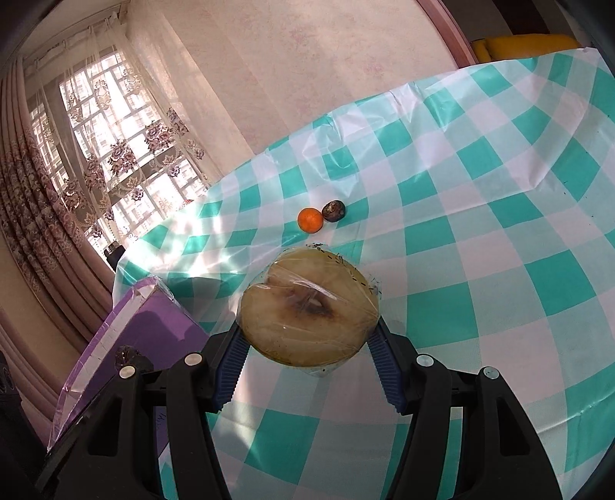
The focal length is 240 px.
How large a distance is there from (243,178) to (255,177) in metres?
0.036

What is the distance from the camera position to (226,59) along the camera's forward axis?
74.5cm

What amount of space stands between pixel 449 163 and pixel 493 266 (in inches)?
7.80

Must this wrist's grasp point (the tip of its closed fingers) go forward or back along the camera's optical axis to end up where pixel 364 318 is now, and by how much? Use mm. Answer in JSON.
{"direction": "back", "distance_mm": 31}

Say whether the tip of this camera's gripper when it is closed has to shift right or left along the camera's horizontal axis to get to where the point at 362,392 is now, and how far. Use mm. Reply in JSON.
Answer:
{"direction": "right", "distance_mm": 37}

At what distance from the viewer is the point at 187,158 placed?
108.8 centimetres

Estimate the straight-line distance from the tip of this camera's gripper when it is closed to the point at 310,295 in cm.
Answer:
3.0

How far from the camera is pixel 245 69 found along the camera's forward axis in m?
0.815

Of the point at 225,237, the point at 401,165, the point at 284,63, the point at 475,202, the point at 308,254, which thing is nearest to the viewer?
the point at 308,254

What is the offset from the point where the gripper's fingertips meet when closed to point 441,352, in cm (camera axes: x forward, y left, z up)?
(0.8, -9.2, -3.2)

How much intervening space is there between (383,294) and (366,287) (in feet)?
0.386

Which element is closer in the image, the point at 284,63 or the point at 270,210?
the point at 270,210

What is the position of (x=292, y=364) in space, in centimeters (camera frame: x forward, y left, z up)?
(9.3, 0.7, -4.7)

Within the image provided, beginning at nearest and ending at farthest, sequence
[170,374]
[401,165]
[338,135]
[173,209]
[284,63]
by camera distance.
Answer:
[170,374] → [401,165] → [338,135] → [284,63] → [173,209]

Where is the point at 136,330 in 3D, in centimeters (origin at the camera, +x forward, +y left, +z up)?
(18.1, 17.2, -7.5)

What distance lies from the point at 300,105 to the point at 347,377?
3.301ft

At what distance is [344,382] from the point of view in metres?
0.161

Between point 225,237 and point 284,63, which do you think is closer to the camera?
point 225,237

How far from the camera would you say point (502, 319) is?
123 mm

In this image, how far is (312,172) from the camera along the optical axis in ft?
1.421

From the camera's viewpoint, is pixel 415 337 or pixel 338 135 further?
pixel 338 135

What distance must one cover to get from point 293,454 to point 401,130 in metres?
0.456

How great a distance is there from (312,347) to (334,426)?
0.307 ft

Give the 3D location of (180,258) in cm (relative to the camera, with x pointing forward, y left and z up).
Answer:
(45.0, 27.3, -0.7)

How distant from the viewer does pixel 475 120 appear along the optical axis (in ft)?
0.823

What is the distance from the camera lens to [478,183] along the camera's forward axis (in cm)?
24.5

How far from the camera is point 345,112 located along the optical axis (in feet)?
1.220
